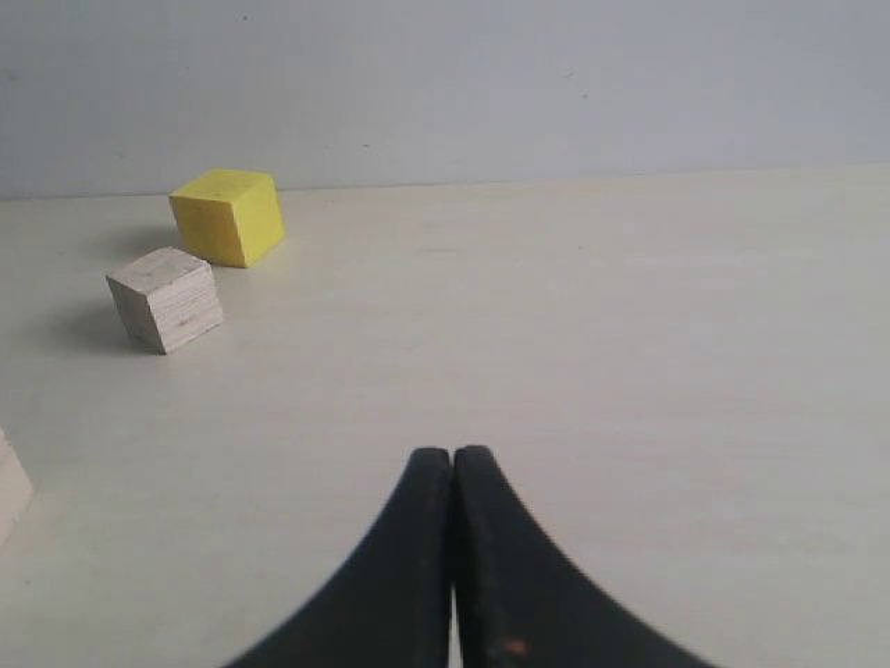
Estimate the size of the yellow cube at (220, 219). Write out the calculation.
Real size ~ 8.2 cm
Opposite edges: (179, 229), (278, 207)
Size in pixels = sqrt((278 - 179)**2 + (229 - 207)**2) = 101 px
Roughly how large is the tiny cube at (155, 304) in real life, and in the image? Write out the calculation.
Real size ~ 7.2 cm
Opposite edges: (122, 321), (212, 276)
Size in pixels = sqrt((212 - 122)**2 + (321 - 276)**2) = 101 px
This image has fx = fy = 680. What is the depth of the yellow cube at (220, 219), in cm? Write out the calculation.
Depth = focal length * real size / size in pixels = 680 * 8.2 / 101 = 55.2 cm
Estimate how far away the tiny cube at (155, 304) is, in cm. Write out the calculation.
Depth = focal length * real size / size in pixels = 680 * 7.2 / 101 = 48.5 cm
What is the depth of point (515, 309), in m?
0.494
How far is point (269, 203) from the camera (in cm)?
58.2
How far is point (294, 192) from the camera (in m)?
0.698
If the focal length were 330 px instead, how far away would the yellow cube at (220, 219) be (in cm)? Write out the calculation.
Depth = focal length * real size / size in pixels = 330 * 8.2 / 101 = 26.8 cm
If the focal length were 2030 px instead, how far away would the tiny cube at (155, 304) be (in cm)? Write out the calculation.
Depth = focal length * real size / size in pixels = 2030 * 7.2 / 101 = 144.7 cm
